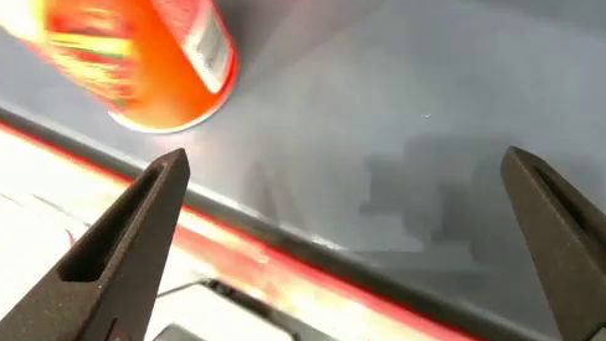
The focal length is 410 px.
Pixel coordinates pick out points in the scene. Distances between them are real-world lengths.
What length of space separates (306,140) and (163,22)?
0.078m

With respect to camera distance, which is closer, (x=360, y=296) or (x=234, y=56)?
(x=360, y=296)

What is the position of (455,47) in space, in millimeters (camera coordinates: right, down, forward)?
(74, -60, 199)

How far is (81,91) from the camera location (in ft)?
0.707

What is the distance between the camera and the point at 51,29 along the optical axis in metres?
0.123

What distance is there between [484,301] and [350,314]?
53 millimetres

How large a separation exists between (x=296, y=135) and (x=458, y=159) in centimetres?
7.3

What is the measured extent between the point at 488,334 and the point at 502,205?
0.171 feet

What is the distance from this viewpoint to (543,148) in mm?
177

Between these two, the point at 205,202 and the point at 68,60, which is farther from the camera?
the point at 205,202

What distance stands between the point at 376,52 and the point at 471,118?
0.181ft

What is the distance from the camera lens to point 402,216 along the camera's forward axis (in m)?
0.172

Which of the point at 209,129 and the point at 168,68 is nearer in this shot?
the point at 168,68

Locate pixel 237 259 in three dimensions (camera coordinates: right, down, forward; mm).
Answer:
(-28, 39, 177)

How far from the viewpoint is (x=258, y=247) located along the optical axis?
17.4cm

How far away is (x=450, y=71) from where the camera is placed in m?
0.195

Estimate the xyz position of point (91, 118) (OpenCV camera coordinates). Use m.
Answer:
(-0.106, -0.026, 0.209)

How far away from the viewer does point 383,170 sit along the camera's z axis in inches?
7.11

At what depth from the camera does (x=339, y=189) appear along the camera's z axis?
179 millimetres

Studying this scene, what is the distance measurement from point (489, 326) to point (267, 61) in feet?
0.508

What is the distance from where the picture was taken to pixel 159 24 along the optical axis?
14.0 cm
